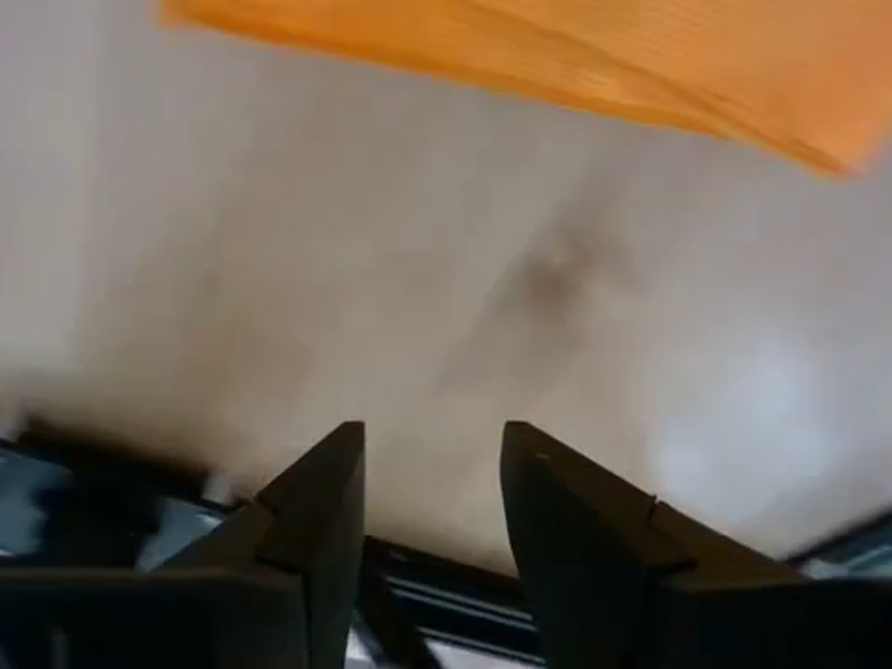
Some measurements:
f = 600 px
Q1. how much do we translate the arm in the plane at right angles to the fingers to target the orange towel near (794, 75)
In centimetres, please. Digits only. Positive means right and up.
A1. +9.6, +6.7

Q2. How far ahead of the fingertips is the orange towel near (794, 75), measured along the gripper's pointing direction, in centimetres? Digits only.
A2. 6.9

